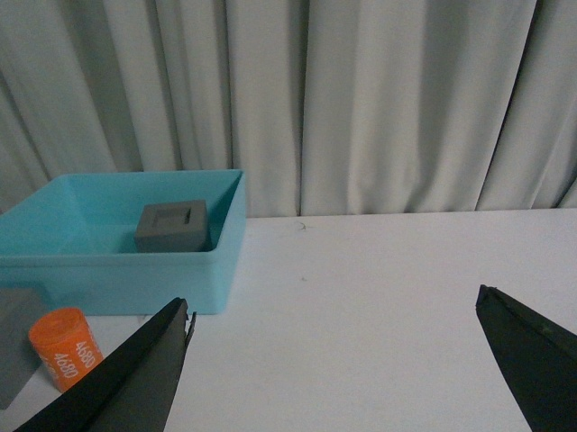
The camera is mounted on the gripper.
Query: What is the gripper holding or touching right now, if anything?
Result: Nothing that can be seen
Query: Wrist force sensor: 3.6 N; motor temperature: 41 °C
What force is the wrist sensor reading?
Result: The wrist force sensor reads 3.6 N.
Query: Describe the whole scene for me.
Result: A white tabletop stands in front of a pale grey curtain, with a teal open box on the left that has a dark grey block in it. In front of the box are an orange cylinder and another grey block that is cut off by the left edge. Two dark gripper fingers reach in from the lower part of the picture, and the right side of the table is empty.
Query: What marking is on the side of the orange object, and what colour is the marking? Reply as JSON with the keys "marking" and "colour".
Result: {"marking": "printed lettering", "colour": "white"}
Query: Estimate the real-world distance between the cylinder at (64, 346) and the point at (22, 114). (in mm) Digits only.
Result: 409
